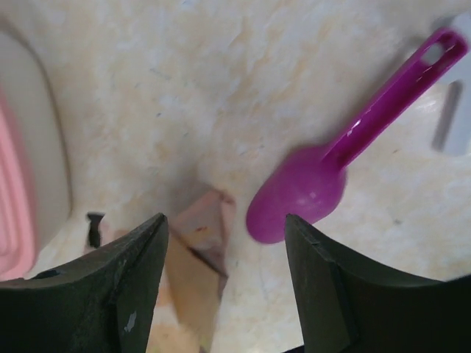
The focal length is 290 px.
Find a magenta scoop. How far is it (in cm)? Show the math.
Position in the image: (305, 187)
Endpoints: (258, 240), (449, 28)
Span in pixels = sqrt((449 - 258)^2 + (240 - 28)^2) = 285 px
Real span ≈ 22.2 cm
Distance = focal length * real span / span in pixels = 290 * 22.2 / 285 = 22.6 cm
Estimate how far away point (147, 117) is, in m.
0.294
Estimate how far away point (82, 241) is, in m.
0.382
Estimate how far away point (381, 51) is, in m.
0.220
